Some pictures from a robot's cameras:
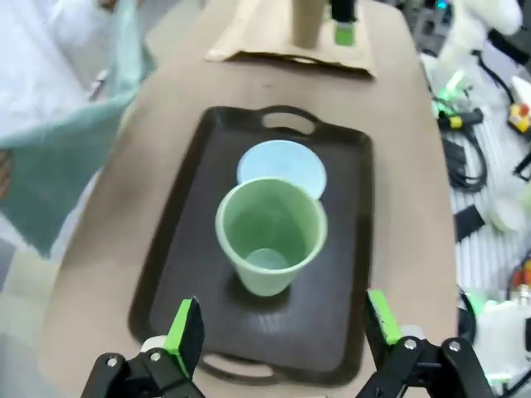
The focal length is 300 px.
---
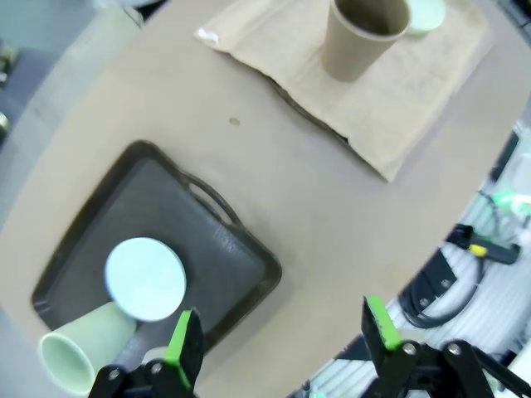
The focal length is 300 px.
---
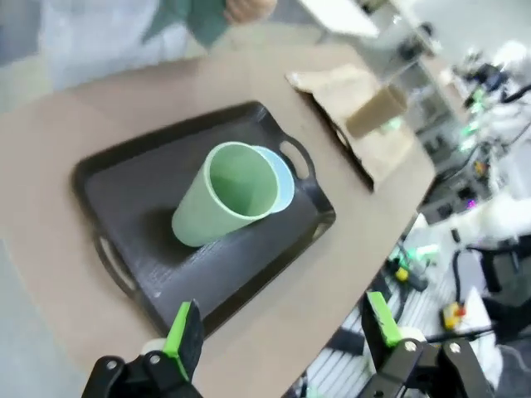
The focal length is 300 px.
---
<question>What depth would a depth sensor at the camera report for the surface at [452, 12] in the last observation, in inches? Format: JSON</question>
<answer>{"result_in": 117.3}</answer>
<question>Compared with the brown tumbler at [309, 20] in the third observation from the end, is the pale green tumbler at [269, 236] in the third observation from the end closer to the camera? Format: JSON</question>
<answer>{"result": true}</answer>
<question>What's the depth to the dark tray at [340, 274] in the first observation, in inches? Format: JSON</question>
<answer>{"result_in": 15.3}</answer>
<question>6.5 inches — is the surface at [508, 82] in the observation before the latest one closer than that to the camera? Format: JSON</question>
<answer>{"result": false}</answer>
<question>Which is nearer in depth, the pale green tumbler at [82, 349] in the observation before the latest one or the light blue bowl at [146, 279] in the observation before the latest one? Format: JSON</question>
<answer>{"result": "pale green tumbler"}</answer>
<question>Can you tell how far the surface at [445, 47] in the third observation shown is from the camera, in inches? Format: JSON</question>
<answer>{"result_in": 130.9}</answer>
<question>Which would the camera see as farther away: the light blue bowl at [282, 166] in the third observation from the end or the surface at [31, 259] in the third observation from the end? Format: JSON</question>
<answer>{"result": "surface at [31, 259] in the third observation from the end"}</answer>
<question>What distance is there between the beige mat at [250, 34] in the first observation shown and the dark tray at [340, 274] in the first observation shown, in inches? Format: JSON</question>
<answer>{"result_in": 22.3}</answer>
